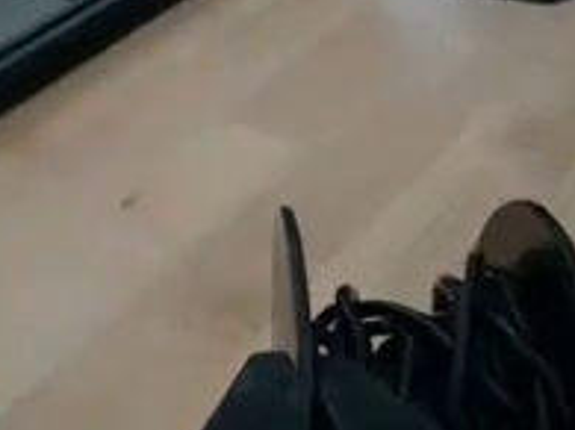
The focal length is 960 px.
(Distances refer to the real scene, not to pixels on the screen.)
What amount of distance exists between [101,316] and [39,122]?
126 millimetres

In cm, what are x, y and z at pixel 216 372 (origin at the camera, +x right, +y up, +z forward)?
(-2.1, -4.6, 27.7)

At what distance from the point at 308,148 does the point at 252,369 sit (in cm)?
26.4

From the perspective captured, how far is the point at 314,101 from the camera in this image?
388 millimetres

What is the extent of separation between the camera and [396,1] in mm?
450

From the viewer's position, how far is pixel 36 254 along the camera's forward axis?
326mm

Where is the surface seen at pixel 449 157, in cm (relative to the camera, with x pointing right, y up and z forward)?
(5.8, 2.1, 35.2)

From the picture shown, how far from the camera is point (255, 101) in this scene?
0.392 meters

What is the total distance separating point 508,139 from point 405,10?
112 millimetres

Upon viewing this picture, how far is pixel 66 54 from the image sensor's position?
42.2 cm

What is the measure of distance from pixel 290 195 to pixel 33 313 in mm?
99

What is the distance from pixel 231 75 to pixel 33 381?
0.586 feet

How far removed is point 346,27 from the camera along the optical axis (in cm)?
43.6

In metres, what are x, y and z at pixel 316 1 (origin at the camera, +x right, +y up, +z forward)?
(0.013, 0.101, 0.456)

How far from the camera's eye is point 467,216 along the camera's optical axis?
326 mm

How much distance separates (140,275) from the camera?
313 millimetres

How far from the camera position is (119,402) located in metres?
0.271

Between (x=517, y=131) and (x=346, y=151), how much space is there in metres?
0.064
